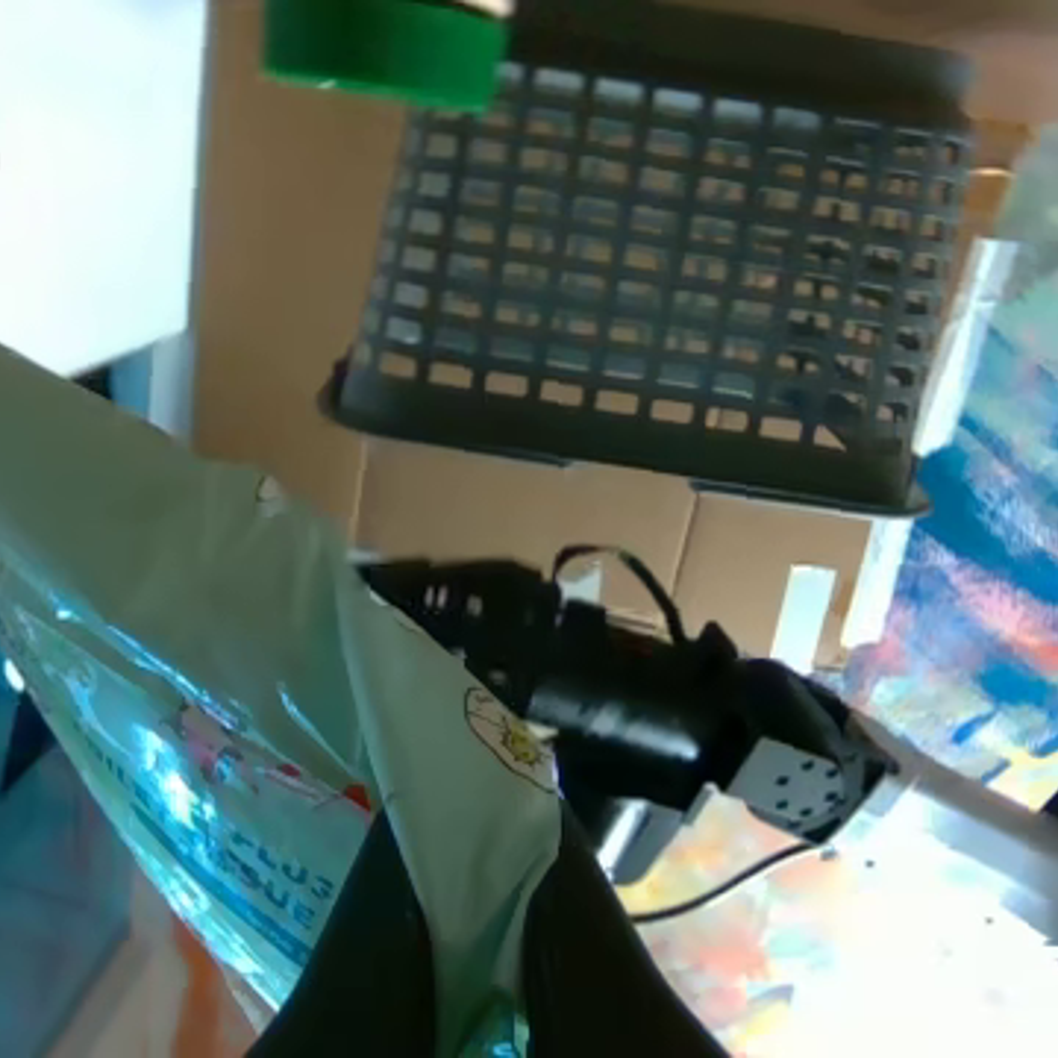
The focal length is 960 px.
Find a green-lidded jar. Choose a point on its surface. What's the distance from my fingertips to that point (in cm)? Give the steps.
Where the fingertips would meet: at (453, 875), depth ≈ 9.5 cm
Green-lidded jar: at (401, 48), depth ≈ 23.7 cm
Ahead = object depth - fingertip depth = 23.7 - 9.5 = 14.2 cm
Right of the fingertips ≈ -1.3 cm
Down from the fingertips ≈ -15.3 cm
Total distance = √(ahead² + right² + down²) = √(14.2² + (-1.3)² + (-15.3)²) = 20.9 cm
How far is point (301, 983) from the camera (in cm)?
6.3
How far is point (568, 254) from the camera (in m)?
0.586
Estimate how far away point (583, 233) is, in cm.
58.2
